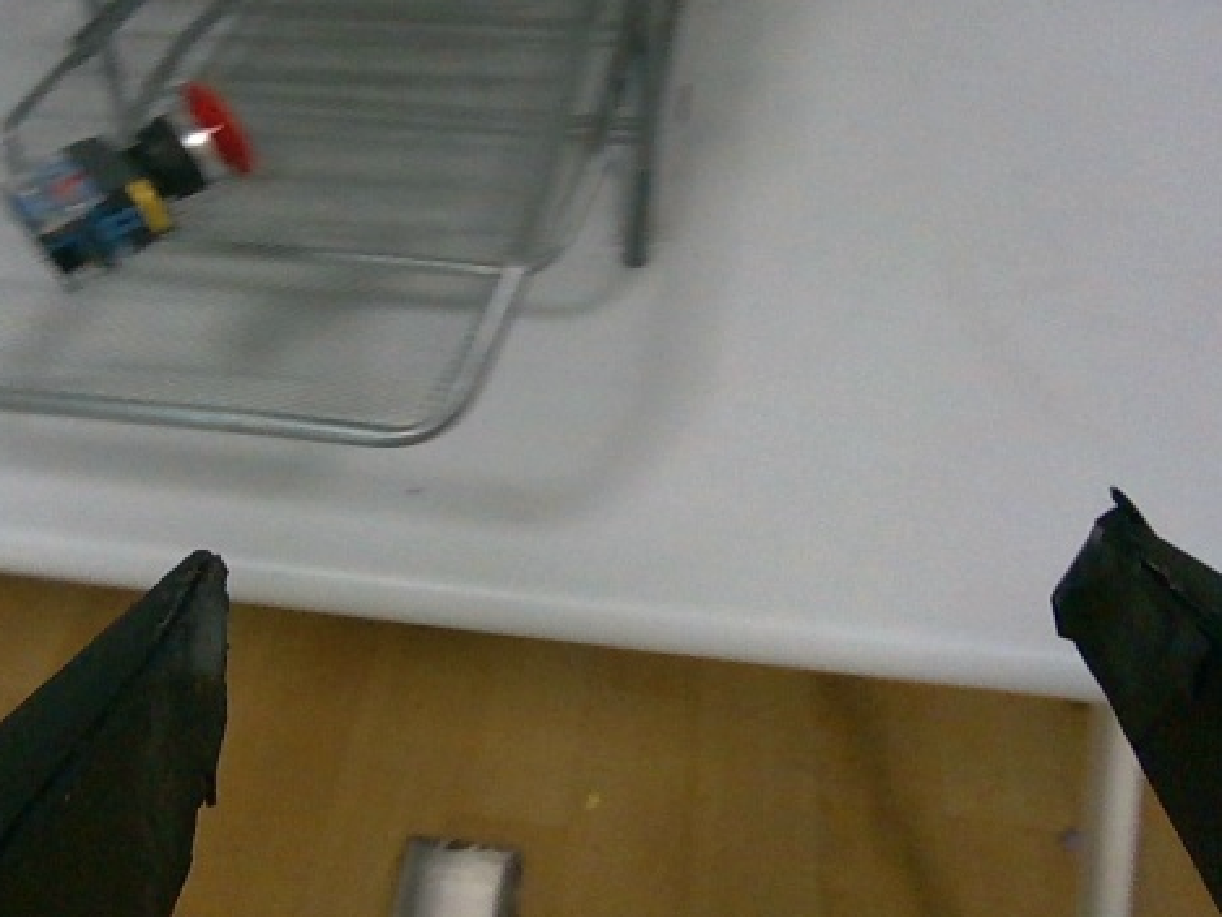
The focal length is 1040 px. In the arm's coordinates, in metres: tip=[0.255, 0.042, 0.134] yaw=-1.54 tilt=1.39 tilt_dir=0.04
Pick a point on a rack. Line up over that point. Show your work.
Rack: pixel (105, 402)
Where the gripper would land: below the picture
Gap right in the picture: about -0.139 m
Gap up in the picture: about 0.155 m
Picture right, in the arm's axes = (cos(yaw), sin(yaw)) = (cos(-1.54), sin(-1.54)) = (0.031, -1.000)
Picture up, in the arm's axes = (-sin(yaw), cos(yaw)) = (1.000, 0.031)
Move = gap right * picture right + gap up * picture up = -0.139 * (0.031, -1.000) + 0.155 * (1.000, 0.031) = (0.151, 0.144) m
Goal = tip + move = (0.255, 0.042) + (0.151, 0.144) = (0.406, 0.186) m
Distance to move = sqrt(0.151^2 + 0.144^2) = 0.209 m
Lined up before the move (within 0.02 m)? 0.209 >= 0.02, so no
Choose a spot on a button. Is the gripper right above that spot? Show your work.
Button: pixel (126, 175)
Where the gripper would land: below the picture
Gap right in the picture: about -0.154 m
Gap up in the picture: about 0.246 m
Picture right, in the arm's axes = (cos(yaw), sin(yaw)) = (cos(-1.54), sin(-1.54)) = (0.031, -1.000)
Picture up, in the arm's axes = (-sin(yaw), cos(yaw)) = (1.000, 0.031)
Move = gap right * picture right + gap up * picture up = -0.154 * (0.031, -1.000) + 0.246 * (1.000, 0.031) = (0.241, 0.162) m
Goal = tip + move = (0.255, 0.042) + (0.241, 0.162) = (0.496, 0.204) m
Distance to move = sqrt(0.241^2 + 0.162^2) = 0.290 m
Lined up (within 0.02 m)? 0.290 >= 0.02, so no
